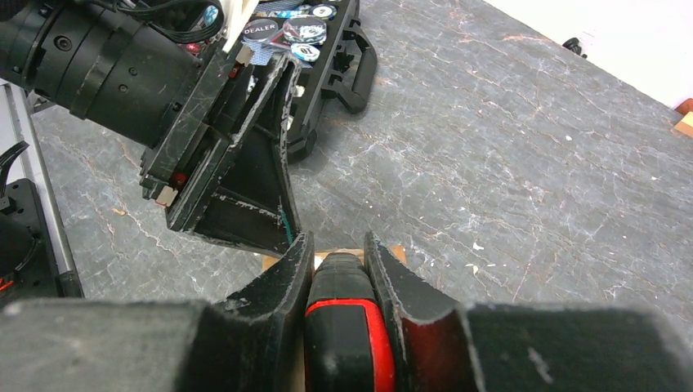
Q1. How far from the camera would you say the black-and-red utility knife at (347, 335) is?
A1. around 78 mm

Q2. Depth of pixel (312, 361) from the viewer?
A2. around 76 mm

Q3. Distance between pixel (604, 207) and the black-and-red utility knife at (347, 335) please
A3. around 418 mm

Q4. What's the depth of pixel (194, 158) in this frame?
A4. around 181 mm

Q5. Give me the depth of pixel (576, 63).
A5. around 512 mm

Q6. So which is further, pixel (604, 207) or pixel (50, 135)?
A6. pixel (50, 135)

